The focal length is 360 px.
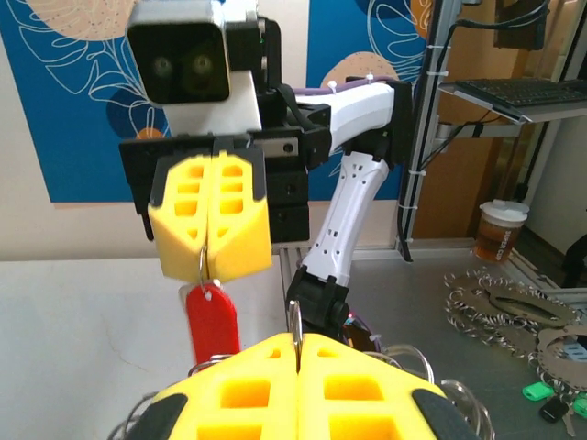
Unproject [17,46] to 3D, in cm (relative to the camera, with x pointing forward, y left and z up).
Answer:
(63.8, 49.3, 30.9)

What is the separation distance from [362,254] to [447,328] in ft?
0.86

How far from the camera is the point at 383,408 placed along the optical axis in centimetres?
6.1

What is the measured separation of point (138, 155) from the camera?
0.19 m

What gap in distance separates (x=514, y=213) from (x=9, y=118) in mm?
1056

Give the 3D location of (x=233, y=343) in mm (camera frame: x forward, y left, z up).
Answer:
(138, 23, -48)

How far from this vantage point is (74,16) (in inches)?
24.56

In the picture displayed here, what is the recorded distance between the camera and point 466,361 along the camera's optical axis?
581mm

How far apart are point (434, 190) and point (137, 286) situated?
2.740 ft

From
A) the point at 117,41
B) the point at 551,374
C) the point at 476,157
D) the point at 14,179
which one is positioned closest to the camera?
the point at 551,374

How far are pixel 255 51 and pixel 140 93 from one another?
605 millimetres

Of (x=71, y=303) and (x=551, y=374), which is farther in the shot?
(x=71, y=303)

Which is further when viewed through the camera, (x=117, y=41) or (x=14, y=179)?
(x=14, y=179)

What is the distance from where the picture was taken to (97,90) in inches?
26.77

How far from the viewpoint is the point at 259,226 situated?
15.2cm

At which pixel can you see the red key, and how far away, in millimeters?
(209, 321), 138 millimeters

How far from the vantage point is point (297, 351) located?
80 mm

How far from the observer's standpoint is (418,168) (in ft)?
2.55
